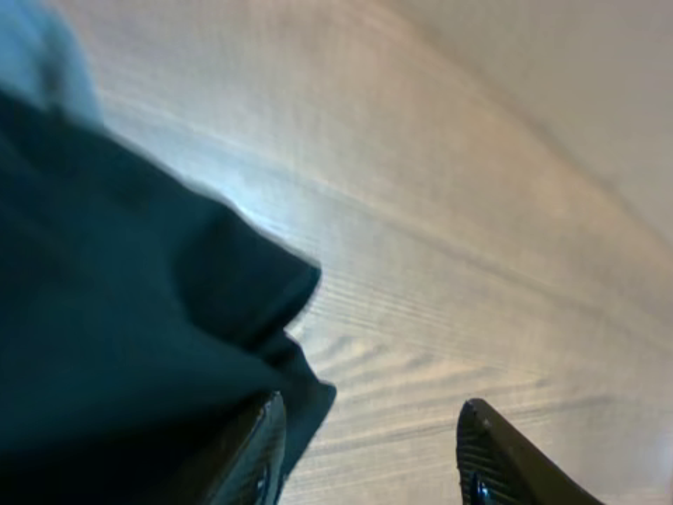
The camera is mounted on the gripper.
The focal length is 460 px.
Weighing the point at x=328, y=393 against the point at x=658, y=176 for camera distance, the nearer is the point at x=328, y=393.
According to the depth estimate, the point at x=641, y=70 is 33.4 cm from the camera.
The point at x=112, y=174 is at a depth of 21.8 cm.
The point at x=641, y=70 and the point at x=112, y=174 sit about 37.5 cm from each other.
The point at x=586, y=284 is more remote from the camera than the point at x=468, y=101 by 12.2 cm.
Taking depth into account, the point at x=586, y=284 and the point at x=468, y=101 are 27.2 cm apart.
